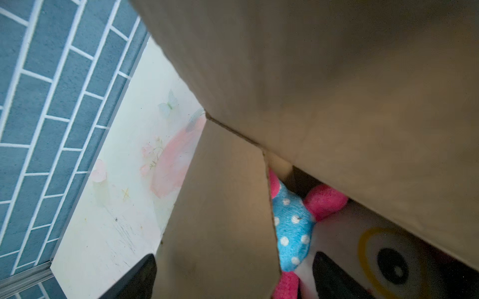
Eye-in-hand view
Forward distance along the gripper's axis, fingertips to the plush toy seen at (297,213), in centimeters? Digits only.
6.0
How far is the plush toy seen at (297,213) laterally from where the fingertips are, in centimeters?
right 6.2
